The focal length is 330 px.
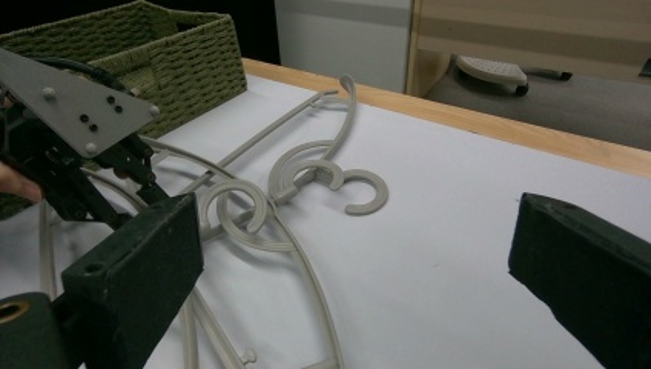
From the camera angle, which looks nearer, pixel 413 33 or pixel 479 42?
pixel 479 42

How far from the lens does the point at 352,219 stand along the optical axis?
0.333 meters

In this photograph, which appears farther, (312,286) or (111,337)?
(312,286)

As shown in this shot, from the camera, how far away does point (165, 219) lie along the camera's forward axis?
0.073 metres

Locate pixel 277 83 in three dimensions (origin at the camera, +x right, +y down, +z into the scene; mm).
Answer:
(-84, -176, 584)

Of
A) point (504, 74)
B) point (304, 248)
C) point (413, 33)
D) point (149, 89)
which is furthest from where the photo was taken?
point (504, 74)

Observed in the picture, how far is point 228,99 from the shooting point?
1.790ft

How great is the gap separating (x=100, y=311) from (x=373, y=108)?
18.51 inches

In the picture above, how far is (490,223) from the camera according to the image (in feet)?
1.036

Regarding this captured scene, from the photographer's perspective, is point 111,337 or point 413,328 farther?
point 413,328

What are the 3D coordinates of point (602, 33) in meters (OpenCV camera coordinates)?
(0.895, -0.487, 1.070)

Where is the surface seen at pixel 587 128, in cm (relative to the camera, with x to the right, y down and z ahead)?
(113.3, -24.1, 143.1)

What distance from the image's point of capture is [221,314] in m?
0.265

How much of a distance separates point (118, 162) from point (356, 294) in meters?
0.220

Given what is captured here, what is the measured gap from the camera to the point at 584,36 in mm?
1102

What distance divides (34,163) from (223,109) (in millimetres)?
318

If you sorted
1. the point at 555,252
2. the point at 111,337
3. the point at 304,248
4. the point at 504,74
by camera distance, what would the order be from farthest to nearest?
the point at 504,74 > the point at 304,248 > the point at 555,252 > the point at 111,337

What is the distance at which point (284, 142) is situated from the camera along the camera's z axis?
44.3cm

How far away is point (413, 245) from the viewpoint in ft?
0.994

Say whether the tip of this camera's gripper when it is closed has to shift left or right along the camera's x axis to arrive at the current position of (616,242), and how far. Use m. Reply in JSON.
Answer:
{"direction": "right", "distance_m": 0.049}

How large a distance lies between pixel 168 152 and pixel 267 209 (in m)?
0.183

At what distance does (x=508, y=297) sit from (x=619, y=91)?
1.967 meters

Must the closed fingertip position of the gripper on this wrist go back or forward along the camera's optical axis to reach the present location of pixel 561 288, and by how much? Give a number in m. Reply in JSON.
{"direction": "back", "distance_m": 0.035}

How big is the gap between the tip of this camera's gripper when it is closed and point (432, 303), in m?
0.187

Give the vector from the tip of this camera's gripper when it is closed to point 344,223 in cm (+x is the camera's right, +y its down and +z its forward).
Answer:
(1.0, 3.2, 21.6)

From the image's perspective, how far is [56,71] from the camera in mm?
205

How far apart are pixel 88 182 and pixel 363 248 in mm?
228
